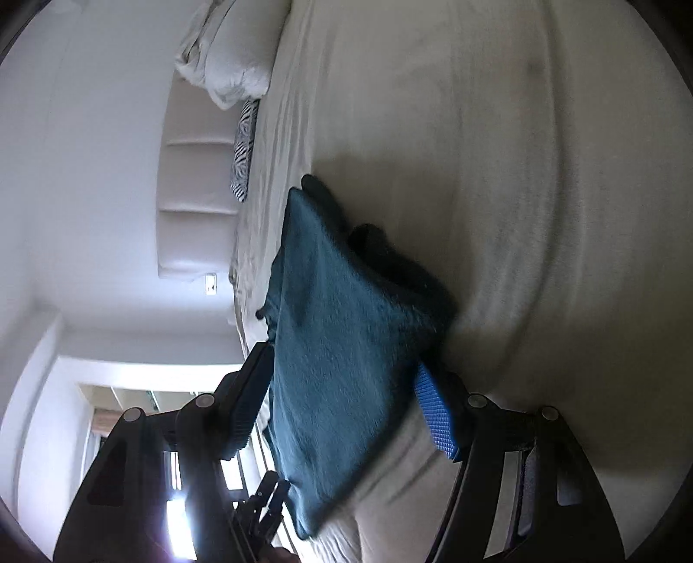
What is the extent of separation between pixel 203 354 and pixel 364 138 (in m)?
2.32

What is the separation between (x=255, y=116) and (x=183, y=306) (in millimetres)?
1649

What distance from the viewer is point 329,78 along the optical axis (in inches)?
7.73

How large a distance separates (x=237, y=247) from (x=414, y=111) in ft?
5.29

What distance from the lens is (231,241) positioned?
170.7cm

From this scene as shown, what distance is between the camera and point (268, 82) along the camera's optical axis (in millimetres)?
769

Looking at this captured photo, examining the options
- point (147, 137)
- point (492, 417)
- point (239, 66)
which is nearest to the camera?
point (492, 417)

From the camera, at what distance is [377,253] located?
13.6cm

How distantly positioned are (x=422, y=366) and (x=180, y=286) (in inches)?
89.09

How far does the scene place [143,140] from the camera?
4.207 ft

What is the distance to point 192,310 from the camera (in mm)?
2060

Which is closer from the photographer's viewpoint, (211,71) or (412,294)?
(412,294)

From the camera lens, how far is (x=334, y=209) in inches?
7.46

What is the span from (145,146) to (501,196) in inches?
80.30

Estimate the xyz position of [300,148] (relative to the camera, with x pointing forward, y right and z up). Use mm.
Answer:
(277, -45, 146)

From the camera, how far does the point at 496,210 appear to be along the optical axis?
0.223 ft

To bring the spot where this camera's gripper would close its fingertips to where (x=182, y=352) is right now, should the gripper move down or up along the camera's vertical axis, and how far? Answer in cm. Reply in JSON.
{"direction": "down", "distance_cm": 59.9}

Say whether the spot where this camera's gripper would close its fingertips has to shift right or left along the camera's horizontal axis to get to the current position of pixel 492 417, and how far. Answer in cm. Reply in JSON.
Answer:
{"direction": "right", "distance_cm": 4.2}

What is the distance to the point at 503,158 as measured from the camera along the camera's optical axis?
61 millimetres

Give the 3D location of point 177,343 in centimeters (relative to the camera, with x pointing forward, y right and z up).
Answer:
(202.8, -144.8, -58.4)

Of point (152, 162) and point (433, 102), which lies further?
point (152, 162)

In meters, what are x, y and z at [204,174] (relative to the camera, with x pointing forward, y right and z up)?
(1.448, -0.851, 0.648)

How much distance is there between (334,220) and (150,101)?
1.96m

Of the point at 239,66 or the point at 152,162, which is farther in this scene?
the point at 152,162

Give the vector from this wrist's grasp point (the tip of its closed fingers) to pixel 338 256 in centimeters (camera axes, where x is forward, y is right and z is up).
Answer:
(1.8, -0.2, 4.8)

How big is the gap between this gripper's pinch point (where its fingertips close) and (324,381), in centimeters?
5.3

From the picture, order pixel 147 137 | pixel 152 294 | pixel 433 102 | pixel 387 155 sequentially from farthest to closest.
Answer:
pixel 152 294 > pixel 147 137 > pixel 387 155 > pixel 433 102
